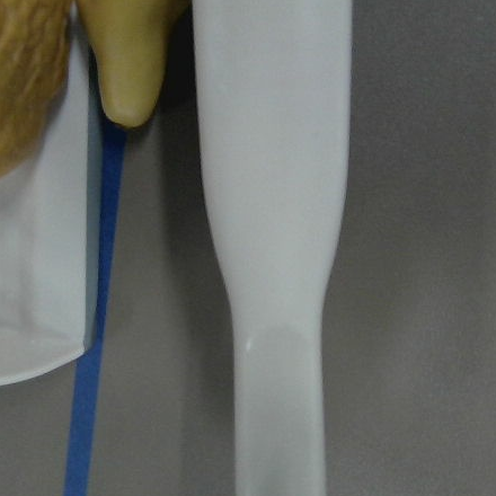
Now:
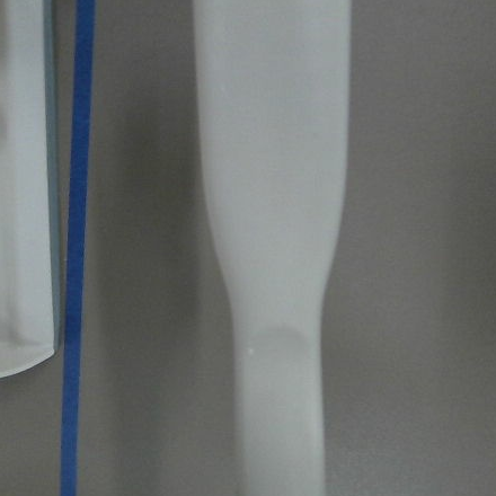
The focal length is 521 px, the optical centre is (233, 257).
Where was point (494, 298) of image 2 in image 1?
out of view
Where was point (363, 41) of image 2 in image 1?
out of view
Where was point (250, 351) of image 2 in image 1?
moved
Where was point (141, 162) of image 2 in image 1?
hidden
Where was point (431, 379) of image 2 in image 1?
out of view
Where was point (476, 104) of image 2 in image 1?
out of view
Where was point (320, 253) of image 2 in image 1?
moved
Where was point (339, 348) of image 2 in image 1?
out of view
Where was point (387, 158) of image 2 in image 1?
out of view
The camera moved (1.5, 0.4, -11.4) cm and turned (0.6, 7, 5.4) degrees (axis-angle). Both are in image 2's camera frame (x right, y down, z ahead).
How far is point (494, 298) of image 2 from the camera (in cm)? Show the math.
In image 1: out of view, so can't triangulate
Depth by eye ~ 30.9 cm
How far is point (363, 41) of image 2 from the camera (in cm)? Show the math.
In image 1: out of view, so can't triangulate
Depth by eye ~ 28.2 cm
